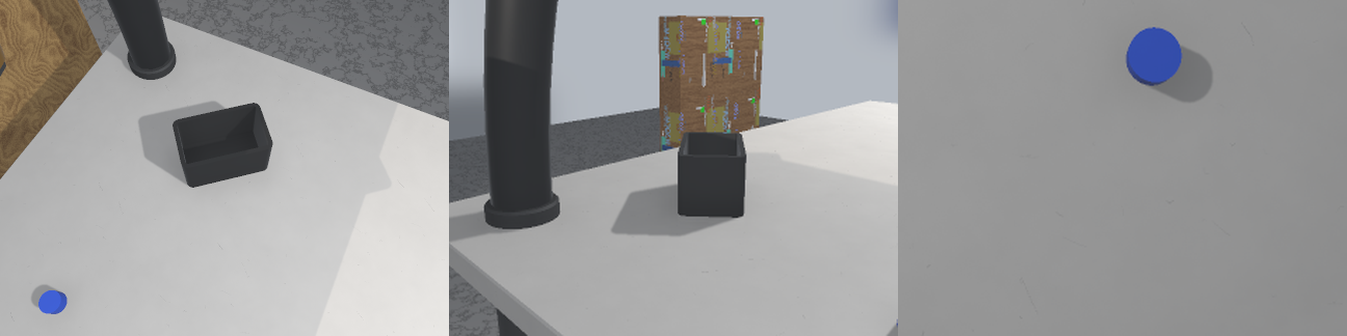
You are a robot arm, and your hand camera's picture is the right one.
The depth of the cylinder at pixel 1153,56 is 32.9cm.
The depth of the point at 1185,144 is 35.4cm.
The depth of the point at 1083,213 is 35.2cm.
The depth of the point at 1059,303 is 35.4cm.
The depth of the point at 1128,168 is 35.2cm.
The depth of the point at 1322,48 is 35.6cm.
